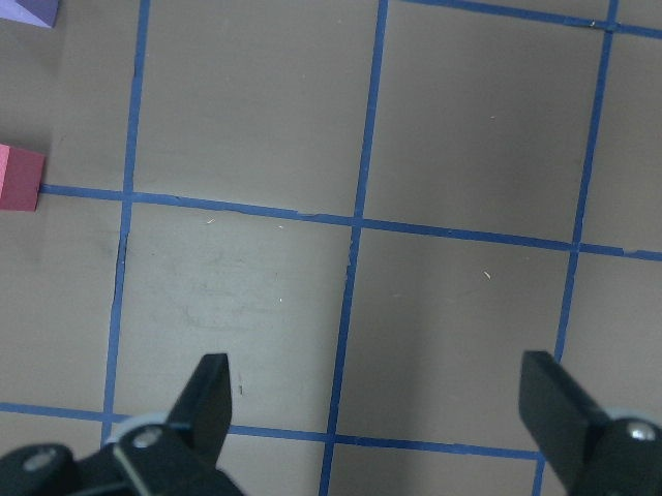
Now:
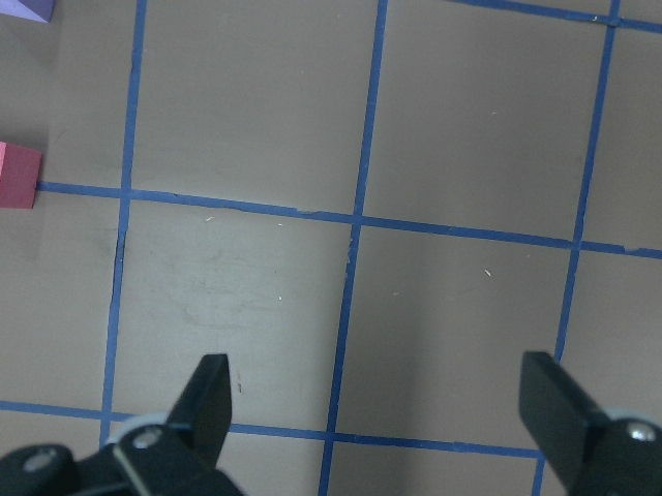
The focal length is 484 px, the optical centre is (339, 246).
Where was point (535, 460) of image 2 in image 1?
[535, 462]
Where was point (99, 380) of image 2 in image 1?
[101, 382]
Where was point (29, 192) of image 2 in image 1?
[32, 195]
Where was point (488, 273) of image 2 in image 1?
[488, 275]
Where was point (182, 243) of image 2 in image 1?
[184, 245]
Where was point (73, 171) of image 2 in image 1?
[76, 173]
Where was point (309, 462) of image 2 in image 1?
[310, 464]
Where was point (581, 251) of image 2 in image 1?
[580, 253]
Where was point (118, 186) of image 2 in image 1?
[120, 189]
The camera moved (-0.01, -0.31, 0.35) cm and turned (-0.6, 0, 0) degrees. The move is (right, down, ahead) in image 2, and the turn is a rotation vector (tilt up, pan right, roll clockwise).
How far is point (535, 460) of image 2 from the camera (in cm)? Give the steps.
Same point in image 1: (535, 462)
Lens distortion: small
Without the rotation = (535, 462) rotated by (0.6, 0, 0) degrees = (534, 456)
Shift in y = 456 − 460 = -4 px, too small to triangulate
Depth ≈ 54.2 cm
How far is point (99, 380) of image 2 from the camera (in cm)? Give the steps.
Same point in image 1: (101, 382)
Lens distortion: small
Without the rotation = (101, 382) rotated by (0.6, 0, 0) degrees = (102, 377)
Shift in x = 102 − 99 = 3 px, too small to triangulate
Depth ≈ 51.2 cm
